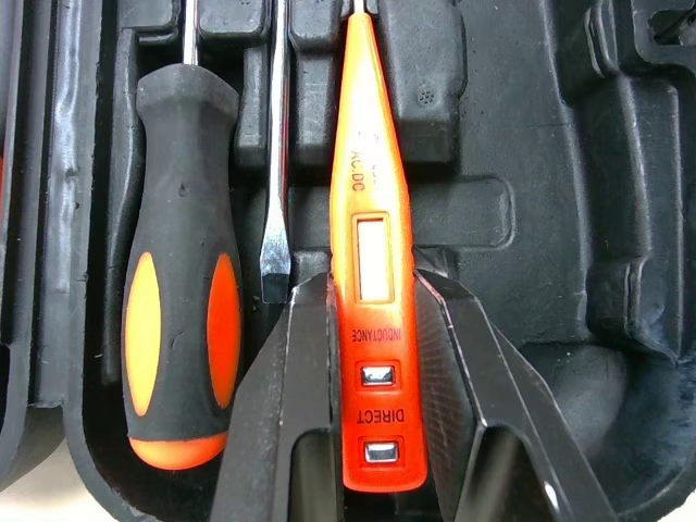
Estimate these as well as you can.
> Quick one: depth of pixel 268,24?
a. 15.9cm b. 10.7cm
b.
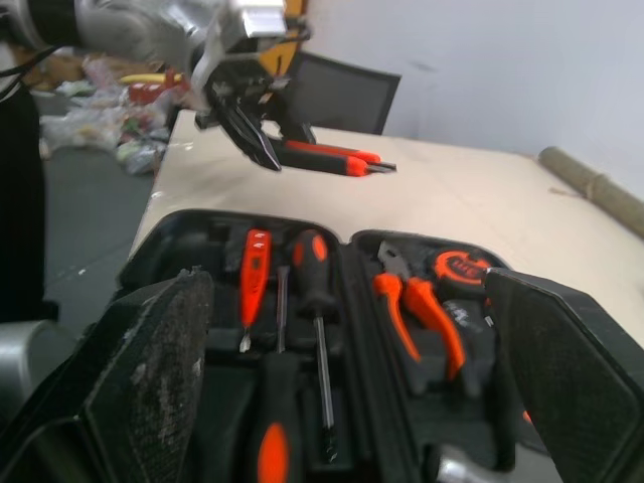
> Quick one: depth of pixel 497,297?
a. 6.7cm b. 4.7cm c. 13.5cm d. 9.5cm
d.
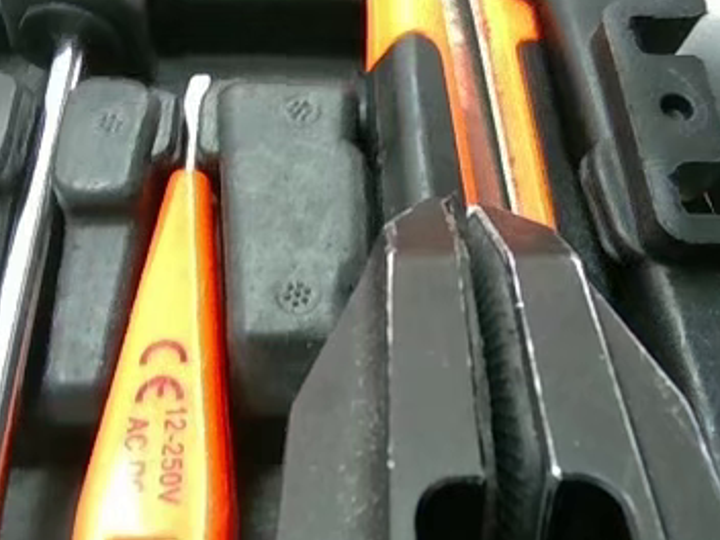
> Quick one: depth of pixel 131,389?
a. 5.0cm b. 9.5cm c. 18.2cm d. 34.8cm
b.
